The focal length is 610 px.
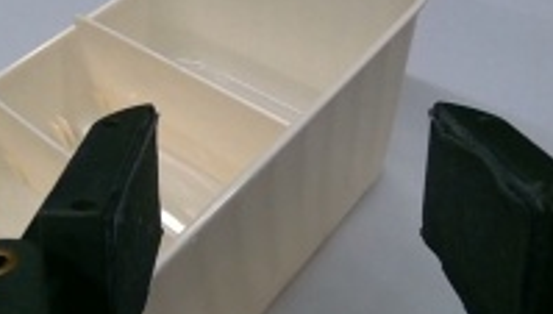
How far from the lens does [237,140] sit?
0.744 feet

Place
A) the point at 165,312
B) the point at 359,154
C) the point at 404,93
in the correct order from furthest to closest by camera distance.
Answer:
the point at 404,93, the point at 359,154, the point at 165,312

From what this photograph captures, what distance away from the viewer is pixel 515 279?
78 mm

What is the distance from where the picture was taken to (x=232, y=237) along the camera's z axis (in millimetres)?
161

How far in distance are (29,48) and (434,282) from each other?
0.248 m

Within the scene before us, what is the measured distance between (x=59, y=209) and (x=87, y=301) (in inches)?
0.47

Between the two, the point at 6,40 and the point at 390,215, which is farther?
the point at 6,40

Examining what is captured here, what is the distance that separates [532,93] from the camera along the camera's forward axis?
0.979ft

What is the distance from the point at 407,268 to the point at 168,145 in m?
0.111

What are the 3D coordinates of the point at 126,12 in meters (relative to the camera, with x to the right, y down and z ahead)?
(-0.070, -0.067, 0.272)

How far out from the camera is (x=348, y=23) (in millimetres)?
237

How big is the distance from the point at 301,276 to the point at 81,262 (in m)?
0.171

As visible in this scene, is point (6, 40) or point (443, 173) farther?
point (6, 40)

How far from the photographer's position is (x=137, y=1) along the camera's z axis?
27.4cm

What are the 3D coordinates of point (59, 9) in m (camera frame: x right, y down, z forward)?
(-0.134, -0.090, 0.357)

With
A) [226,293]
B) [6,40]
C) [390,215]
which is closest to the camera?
[226,293]

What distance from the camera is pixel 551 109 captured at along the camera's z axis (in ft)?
0.958

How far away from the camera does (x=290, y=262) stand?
0.712 ft

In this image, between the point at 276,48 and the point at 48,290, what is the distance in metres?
0.211

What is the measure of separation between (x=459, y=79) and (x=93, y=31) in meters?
0.179

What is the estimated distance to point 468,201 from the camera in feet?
0.293

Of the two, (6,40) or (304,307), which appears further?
(6,40)

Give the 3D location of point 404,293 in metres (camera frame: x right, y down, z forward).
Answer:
(0.047, 0.050, 0.232)
